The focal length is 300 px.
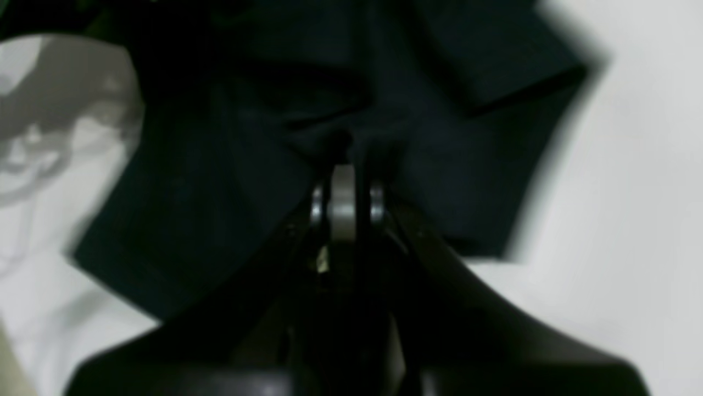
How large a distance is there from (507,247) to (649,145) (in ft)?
0.327

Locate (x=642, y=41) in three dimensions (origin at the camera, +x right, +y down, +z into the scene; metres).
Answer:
(0.166, -0.090, 0.169)

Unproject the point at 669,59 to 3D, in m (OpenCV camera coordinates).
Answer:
(0.180, -0.079, 0.167)

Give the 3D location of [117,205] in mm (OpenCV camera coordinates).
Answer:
(-139, 4, 177)

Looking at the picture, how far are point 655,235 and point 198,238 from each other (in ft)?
0.828

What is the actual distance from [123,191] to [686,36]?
339 millimetres

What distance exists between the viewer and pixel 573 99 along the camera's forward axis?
0.165m

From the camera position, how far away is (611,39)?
0.565 feet

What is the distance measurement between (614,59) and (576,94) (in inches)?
1.34

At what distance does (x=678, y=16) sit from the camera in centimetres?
16.8

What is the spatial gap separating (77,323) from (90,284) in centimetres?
2.7

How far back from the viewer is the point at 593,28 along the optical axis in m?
0.175

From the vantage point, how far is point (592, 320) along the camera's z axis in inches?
6.28

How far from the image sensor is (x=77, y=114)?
0.188 metres

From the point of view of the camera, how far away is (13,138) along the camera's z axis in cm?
18.8

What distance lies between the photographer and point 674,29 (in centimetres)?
16.8

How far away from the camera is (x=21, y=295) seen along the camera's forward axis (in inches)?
7.38

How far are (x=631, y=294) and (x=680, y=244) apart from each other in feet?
0.126
